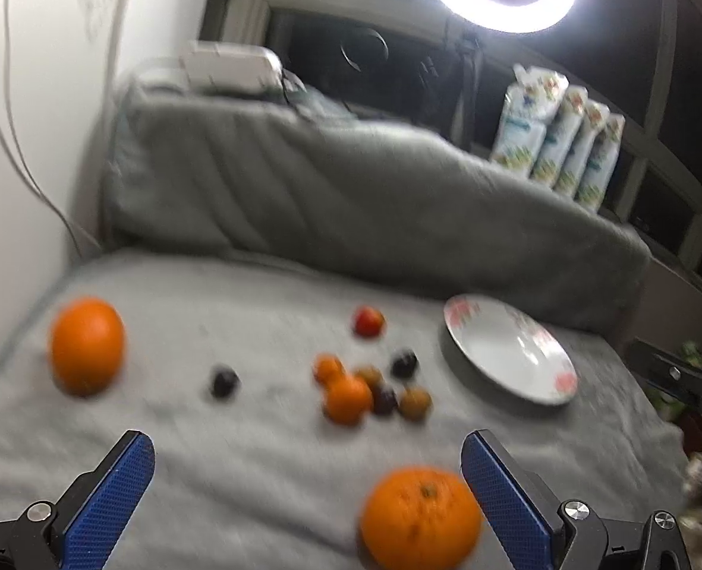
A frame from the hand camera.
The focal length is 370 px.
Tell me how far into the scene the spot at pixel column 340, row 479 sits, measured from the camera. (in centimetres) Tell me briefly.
The spot at pixel column 340, row 479 sits about 22.1cm away.

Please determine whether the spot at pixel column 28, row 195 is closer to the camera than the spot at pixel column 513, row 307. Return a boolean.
True

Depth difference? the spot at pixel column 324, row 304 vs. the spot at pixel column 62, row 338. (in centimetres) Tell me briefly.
By about 21.2cm.

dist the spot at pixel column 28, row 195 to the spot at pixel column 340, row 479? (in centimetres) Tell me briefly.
Somewhere around 36.9cm.

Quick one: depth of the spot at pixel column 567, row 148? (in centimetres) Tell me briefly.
About 56.5cm.

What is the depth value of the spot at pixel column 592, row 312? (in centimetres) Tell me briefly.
52.8cm from the camera.

